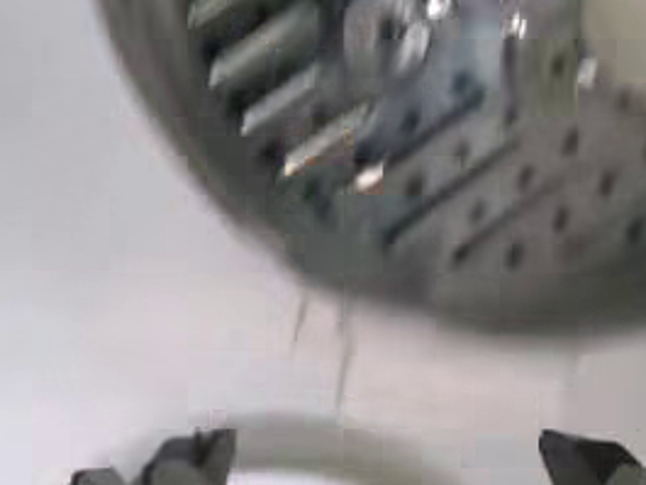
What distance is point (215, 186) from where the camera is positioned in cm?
24.9

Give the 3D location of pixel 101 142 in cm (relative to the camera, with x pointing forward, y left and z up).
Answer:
(45.8, 12.6, 5.6)

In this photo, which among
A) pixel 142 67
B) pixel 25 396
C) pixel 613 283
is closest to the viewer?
pixel 142 67

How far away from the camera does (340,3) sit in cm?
31.9

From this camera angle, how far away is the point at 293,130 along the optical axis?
12.47 inches

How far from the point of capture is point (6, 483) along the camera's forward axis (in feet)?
1.468

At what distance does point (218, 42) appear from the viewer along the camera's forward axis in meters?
0.315

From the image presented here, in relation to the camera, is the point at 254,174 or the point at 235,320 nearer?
the point at 254,174

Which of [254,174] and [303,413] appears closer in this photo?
[254,174]

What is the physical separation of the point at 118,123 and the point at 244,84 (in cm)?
16.7

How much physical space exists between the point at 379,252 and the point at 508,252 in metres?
0.054

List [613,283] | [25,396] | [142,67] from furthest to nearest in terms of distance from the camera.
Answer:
[25,396], [613,283], [142,67]

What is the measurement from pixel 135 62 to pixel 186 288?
0.225m

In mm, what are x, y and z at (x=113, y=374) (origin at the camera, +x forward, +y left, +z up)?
(454, 118, -74)

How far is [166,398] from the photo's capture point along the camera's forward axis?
0.455 metres

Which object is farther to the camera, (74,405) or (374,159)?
(74,405)

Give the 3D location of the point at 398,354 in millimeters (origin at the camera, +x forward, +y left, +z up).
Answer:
(465, -44, -66)

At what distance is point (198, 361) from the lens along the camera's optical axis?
457mm

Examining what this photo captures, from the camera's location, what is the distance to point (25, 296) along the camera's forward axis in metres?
0.452

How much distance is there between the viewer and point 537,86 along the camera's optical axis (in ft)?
1.066

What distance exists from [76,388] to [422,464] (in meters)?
0.203

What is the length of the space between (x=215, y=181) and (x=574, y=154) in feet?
0.517

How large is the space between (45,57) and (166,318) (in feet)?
0.533
